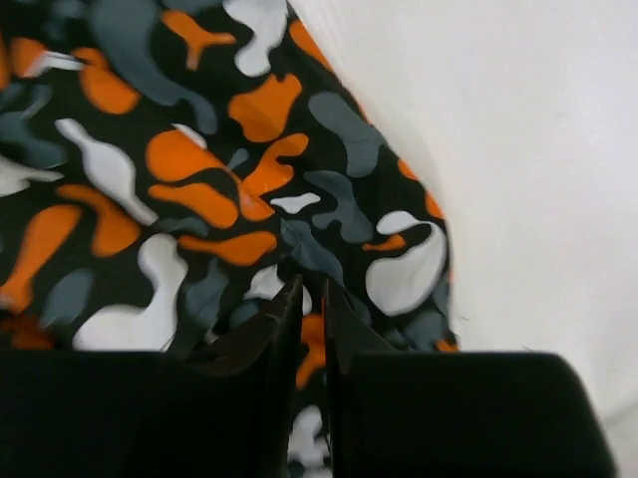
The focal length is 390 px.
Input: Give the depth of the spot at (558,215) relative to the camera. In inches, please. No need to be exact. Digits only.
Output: 10
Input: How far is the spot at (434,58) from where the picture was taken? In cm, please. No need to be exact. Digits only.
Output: 22
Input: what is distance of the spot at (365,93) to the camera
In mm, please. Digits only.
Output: 215
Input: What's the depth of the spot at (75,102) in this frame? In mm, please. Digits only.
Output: 189
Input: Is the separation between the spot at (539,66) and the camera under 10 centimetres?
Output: No.
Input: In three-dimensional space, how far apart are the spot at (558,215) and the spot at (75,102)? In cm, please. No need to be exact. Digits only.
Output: 28
